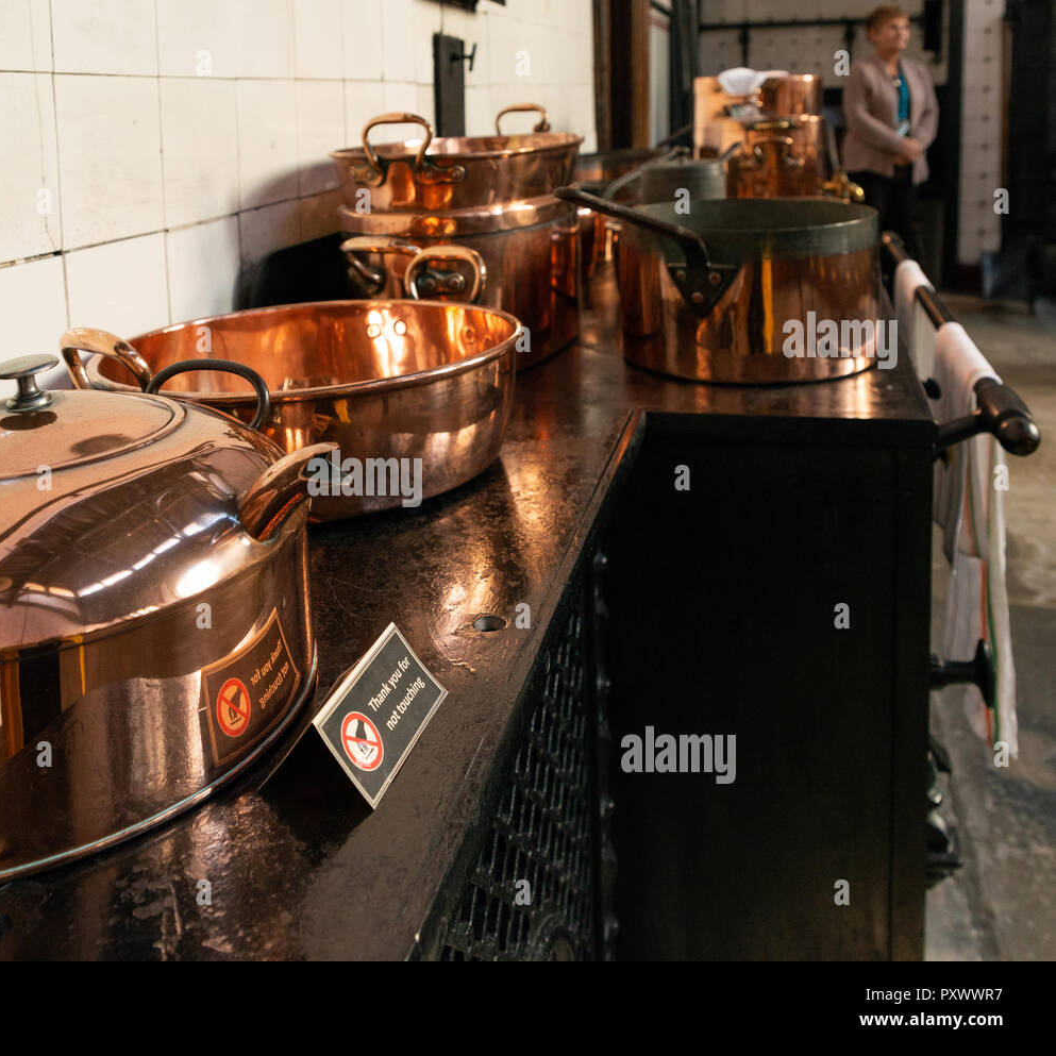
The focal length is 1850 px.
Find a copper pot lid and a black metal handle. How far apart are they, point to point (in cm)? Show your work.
Copper pot lid: at (11, 529), depth ≈ 105.5 cm
Black metal handle: at (987, 388), depth ≈ 173.9 cm
Gap across the image ≈ 79.7 cm
Depth gap = 173.9 - 105.5 = 68.4 cm
Straight-line distance = √(gap across the image² + depth gap²) = √(79.7² + 68.4²) = 105.0 cm
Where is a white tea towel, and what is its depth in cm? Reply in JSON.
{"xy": [974, 538], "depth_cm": 193.1}
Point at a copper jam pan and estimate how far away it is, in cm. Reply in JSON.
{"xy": [345, 387], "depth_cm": 140.9}
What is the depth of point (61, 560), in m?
1.046
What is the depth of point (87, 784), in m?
1.058
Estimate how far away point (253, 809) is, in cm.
111.6
